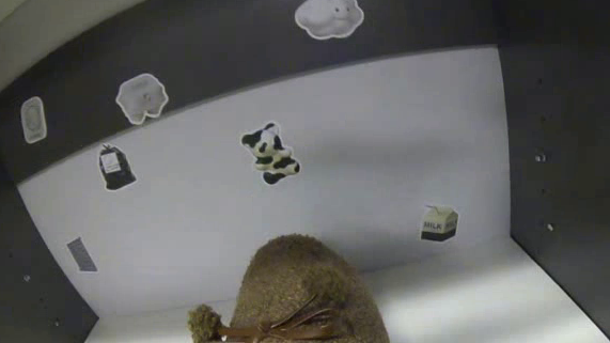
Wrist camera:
[INFO] farther from camera (pixel (593, 297) vs pixel (295, 65)): Pixel (295, 65)
[INFO] pixel (267, 77) range from camera: 25.4 centimeters
[INFO] greater camera distance (pixel (571, 198), pixel (528, 228)): Pixel (528, 228)
[INFO] pixel (295, 65) / pixel (369, 37) distance: 6.1 centimeters
[INFO] depth reading for pixel (448, 44): 23.9 centimeters
[INFO] pixel (369, 37) camera range: 24.1 centimeters
[INFO] d(pixel (593, 297), pixel (448, 44)): 24.5 centimeters
